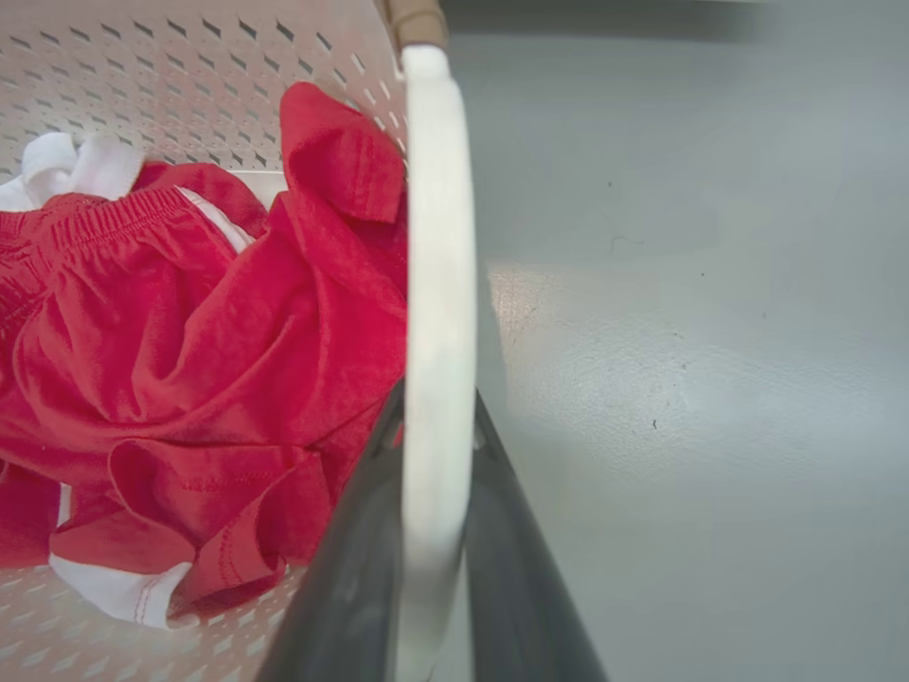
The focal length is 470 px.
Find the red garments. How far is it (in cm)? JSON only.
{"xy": [159, 378], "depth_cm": 17.0}
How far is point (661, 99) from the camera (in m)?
0.232
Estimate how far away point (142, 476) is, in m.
0.177
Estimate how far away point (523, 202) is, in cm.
23.8
